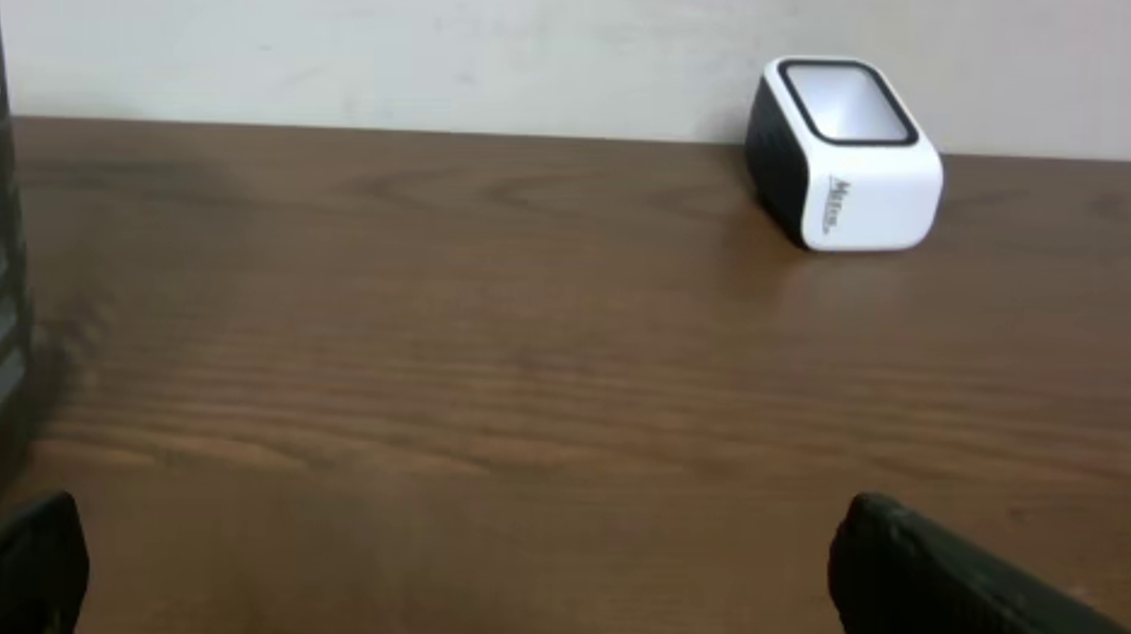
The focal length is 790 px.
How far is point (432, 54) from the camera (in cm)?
56.4
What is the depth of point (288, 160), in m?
0.544
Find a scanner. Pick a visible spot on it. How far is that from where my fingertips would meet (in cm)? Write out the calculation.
Where the fingertips would meet: at (447, 537), depth ≈ 9.5 cm
Scanner: at (845, 150), depth ≈ 45.2 cm
Ahead = object depth - fingertip depth = 45.2 - 9.5 = 35.7 cm
Right of the fingertips ≈ 22.7 cm
Down from the fingertips ≈ -9.7 cm
Total distance = √(ahead² + right² + down²) = √(35.7² + 22.7² + (-9.7)²) = 43.4 cm
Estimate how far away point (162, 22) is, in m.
0.541
